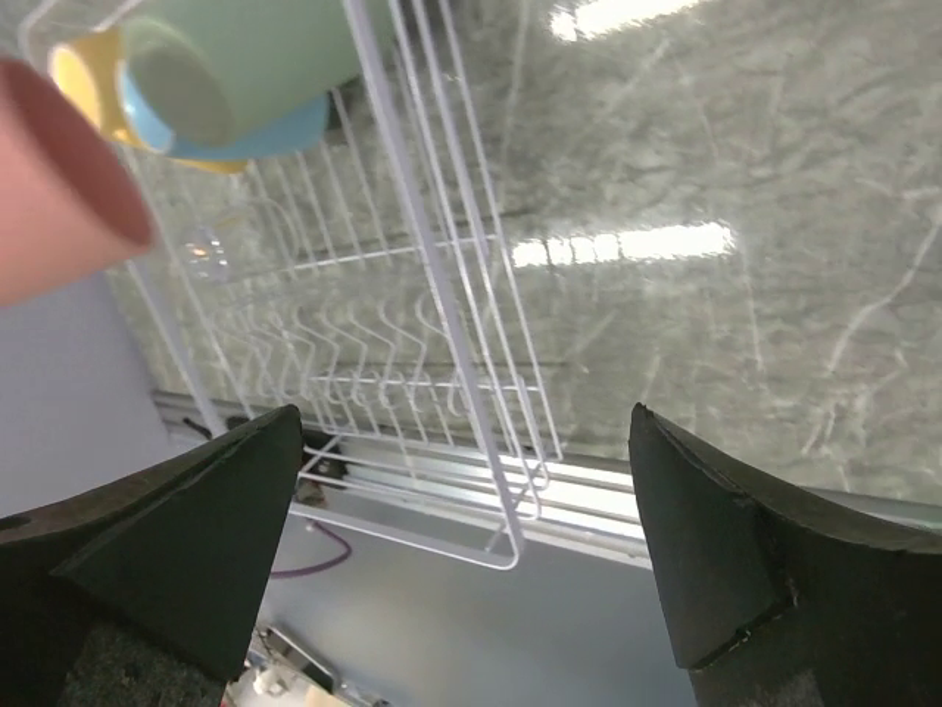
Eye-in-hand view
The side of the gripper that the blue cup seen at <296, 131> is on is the left.
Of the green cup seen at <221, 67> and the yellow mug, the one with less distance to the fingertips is the green cup.
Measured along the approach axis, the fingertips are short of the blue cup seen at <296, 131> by 0.282 m.
